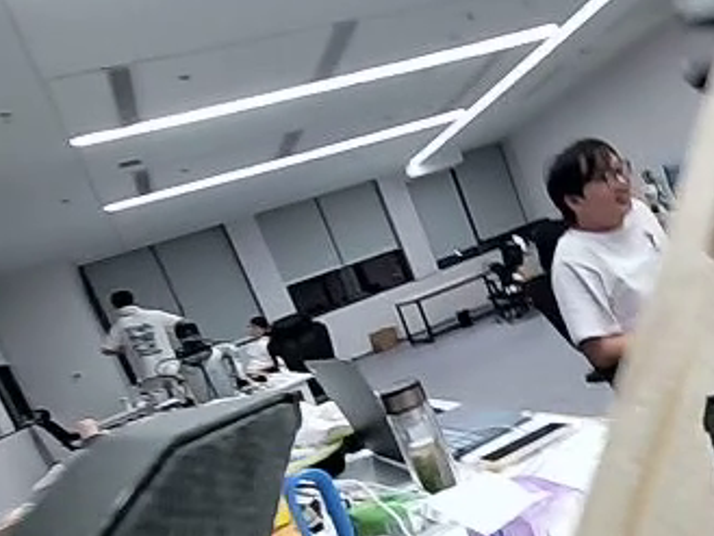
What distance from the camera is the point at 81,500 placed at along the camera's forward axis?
6.5 centimetres

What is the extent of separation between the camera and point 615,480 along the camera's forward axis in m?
0.153

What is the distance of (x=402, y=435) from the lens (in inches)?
35.00

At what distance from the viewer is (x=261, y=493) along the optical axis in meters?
0.088

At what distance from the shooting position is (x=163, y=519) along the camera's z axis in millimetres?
66

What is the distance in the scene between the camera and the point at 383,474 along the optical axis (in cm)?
114.7

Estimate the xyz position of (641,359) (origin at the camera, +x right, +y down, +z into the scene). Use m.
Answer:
(0.076, 0.024, 0.165)

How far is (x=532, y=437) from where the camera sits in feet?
3.222

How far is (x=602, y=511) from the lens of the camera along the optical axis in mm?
151

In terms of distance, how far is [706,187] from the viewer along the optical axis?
0.597ft
